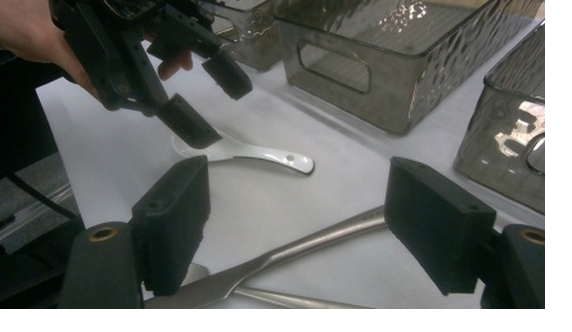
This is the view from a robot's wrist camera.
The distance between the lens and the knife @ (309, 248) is 7.3 inches.
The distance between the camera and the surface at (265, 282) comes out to 7.0 inches.
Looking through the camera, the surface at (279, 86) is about 12.7 inches away.
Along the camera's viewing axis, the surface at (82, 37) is 6.1 inches out.
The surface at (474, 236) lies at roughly 2.6 inches from the camera.
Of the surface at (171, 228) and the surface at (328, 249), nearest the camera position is the surface at (171, 228).
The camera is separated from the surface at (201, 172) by 3.6 inches.
